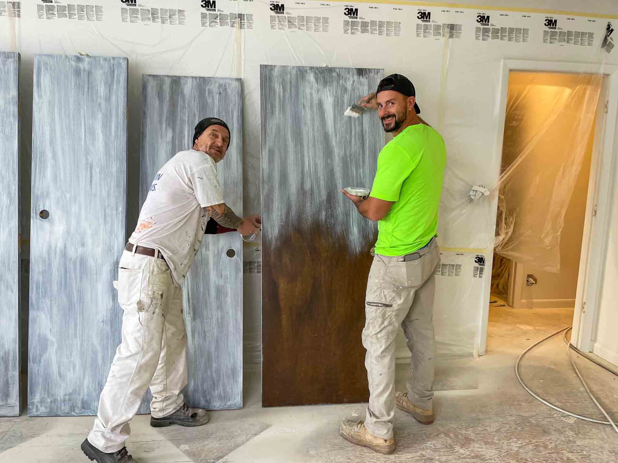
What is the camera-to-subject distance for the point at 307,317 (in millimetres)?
2373

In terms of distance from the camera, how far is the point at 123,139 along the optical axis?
7.39 ft

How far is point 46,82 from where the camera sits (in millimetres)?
2211

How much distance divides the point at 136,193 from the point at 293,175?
0.92 meters

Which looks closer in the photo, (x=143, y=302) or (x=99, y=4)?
(x=143, y=302)

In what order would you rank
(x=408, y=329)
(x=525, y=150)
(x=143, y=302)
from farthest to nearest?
(x=525, y=150), (x=408, y=329), (x=143, y=302)

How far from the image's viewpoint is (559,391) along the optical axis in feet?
8.38

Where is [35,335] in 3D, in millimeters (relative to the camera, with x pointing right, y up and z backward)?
(-1399, -532, -2209)

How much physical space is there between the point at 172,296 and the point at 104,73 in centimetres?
123

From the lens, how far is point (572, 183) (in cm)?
282

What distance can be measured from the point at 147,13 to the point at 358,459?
2550mm

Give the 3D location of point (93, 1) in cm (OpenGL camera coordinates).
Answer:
(-119, 127, -238)

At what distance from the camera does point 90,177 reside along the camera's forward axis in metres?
2.23

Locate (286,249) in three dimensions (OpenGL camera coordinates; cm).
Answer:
(-12, -10, -234)

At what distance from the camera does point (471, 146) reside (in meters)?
2.77

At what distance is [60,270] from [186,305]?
658 millimetres

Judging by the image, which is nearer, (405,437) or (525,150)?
(405,437)

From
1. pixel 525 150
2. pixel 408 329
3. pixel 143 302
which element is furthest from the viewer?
pixel 525 150

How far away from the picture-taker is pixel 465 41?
2.67 meters

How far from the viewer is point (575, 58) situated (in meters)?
2.78

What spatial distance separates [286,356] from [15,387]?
1.38 m

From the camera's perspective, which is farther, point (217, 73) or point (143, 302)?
point (217, 73)

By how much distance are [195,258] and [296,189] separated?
0.66 metres
